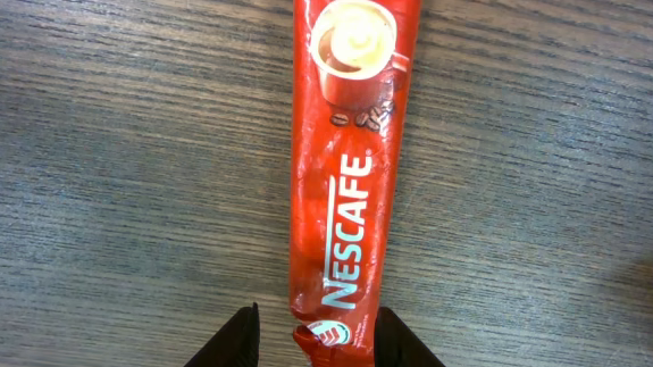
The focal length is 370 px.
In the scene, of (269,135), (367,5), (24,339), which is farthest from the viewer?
(24,339)

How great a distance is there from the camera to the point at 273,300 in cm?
12.1

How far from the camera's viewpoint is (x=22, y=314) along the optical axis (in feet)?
0.394

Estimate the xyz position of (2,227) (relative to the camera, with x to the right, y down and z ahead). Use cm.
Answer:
(-9.8, 1.3, 10.8)

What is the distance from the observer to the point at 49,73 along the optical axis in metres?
0.092

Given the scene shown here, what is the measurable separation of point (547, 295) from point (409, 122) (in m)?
0.079

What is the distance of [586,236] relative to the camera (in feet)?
0.379

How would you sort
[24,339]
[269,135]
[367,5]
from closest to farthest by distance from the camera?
[367,5]
[269,135]
[24,339]

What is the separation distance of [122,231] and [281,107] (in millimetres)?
62

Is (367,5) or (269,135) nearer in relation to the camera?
(367,5)

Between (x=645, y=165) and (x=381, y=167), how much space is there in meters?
0.080

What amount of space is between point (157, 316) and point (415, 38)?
116mm

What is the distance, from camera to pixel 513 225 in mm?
113

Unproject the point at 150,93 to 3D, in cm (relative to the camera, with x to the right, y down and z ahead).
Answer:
(-4.6, -2.3, 9.5)

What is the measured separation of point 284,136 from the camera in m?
0.100

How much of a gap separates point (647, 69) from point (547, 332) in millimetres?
88

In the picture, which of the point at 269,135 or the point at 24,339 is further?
the point at 24,339

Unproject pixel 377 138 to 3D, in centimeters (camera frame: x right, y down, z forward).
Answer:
(1.2, -1.1, 8.7)

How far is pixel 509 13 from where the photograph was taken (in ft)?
0.299

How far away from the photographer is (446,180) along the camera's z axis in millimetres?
107

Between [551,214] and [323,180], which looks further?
[551,214]

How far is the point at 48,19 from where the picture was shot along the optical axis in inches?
3.44
